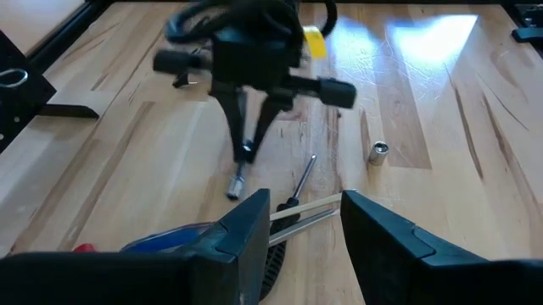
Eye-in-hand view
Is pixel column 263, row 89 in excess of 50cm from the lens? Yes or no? No
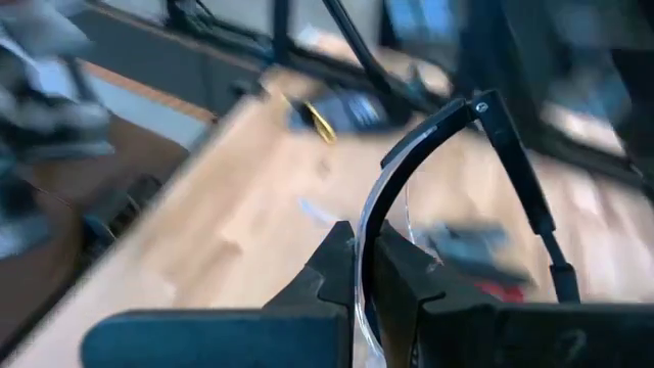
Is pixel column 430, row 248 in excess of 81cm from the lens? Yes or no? No
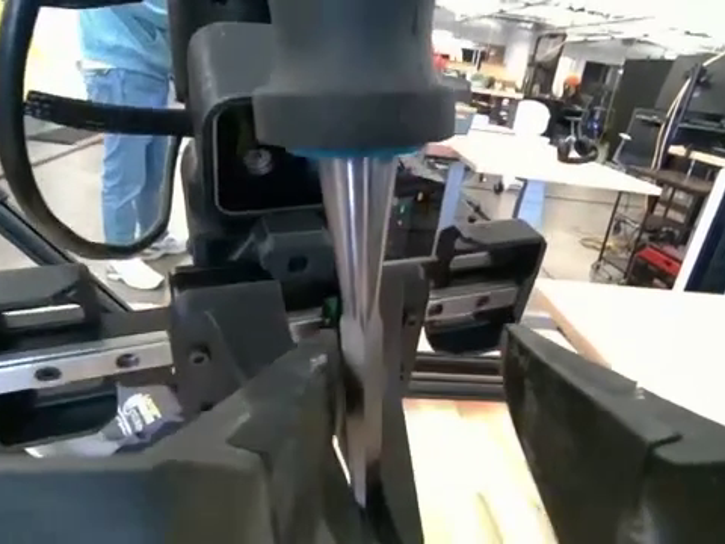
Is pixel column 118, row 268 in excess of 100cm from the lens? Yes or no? Yes
